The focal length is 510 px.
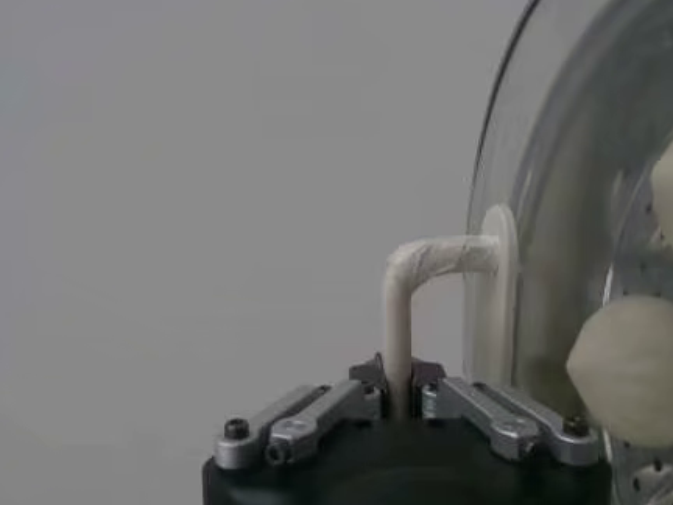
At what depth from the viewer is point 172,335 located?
1.568 ft

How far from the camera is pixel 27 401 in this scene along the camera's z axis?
484 mm

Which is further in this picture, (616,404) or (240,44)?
(240,44)

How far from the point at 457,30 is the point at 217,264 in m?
0.31

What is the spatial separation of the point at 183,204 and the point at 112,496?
0.28m

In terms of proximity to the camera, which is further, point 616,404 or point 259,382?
point 259,382

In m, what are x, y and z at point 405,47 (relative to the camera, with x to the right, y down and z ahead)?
(0.065, -0.191, 0.473)

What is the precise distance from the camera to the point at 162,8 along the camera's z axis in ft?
1.52

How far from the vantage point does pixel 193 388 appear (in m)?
0.48

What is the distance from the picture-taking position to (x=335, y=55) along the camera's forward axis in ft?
1.54

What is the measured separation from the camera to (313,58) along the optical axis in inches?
18.45

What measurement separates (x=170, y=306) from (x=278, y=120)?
7.67 inches

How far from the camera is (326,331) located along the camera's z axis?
469mm

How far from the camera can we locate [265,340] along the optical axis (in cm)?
47.2

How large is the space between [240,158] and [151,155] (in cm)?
8.0

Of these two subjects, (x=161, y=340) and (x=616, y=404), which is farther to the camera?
(x=161, y=340)

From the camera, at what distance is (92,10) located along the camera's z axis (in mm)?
469

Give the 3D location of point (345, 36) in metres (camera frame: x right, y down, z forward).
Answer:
(0.008, -0.198, 0.470)

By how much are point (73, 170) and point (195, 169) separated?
111 mm

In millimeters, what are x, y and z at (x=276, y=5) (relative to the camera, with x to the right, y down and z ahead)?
(-54, -225, 468)

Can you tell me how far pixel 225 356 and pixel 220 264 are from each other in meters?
0.08
